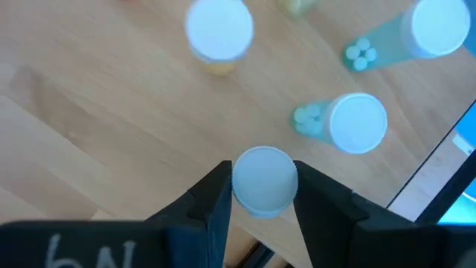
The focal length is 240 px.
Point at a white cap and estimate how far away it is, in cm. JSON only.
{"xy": [265, 171], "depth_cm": 9.7}
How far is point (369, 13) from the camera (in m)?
0.163
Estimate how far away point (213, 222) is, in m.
0.062
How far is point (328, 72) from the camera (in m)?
0.163
